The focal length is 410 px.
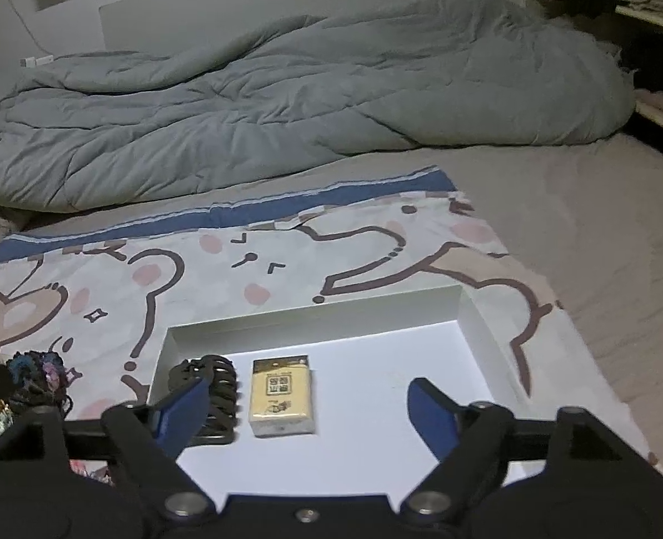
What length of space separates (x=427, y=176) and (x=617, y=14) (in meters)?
0.956

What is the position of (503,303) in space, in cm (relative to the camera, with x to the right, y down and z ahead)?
(19.3, 3.7, 43.5)

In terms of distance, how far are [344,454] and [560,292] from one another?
0.355 meters

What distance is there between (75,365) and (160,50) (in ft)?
3.373

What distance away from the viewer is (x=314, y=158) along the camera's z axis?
0.788 metres

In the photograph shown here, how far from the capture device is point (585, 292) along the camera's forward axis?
48.1 cm

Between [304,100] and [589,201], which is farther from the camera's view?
[304,100]

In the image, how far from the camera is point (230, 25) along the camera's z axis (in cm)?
105.6

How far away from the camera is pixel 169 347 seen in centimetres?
39.4

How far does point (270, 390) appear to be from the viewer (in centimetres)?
35.7

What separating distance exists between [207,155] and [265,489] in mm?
626

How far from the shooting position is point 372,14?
958 millimetres

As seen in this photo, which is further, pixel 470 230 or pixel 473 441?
pixel 470 230

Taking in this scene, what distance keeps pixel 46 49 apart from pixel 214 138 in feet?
2.704

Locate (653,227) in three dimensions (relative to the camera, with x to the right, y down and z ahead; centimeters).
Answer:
(57.9, -8.0, 57.3)

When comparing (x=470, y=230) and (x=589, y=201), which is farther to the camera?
(x=589, y=201)

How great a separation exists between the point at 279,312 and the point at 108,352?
218 mm

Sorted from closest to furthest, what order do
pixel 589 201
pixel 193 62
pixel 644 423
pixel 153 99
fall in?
pixel 644 423, pixel 589 201, pixel 153 99, pixel 193 62

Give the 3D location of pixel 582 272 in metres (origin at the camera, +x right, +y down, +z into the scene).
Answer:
(0.358, 0.002, 0.512)

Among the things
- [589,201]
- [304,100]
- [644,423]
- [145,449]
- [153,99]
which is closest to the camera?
[145,449]

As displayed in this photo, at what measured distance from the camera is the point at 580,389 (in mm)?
340

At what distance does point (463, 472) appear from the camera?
6.3cm

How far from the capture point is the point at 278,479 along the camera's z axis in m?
0.314
